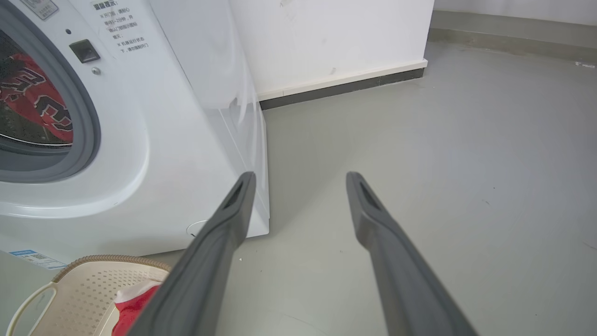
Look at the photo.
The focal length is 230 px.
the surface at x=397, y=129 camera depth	77.0 centimetres.
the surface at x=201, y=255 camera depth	7.1 centimetres.
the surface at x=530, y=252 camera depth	45.4 centimetres.
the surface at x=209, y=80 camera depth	34.5 centimetres.
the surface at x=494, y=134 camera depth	68.7 centimetres.
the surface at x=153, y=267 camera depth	42.3 centimetres.
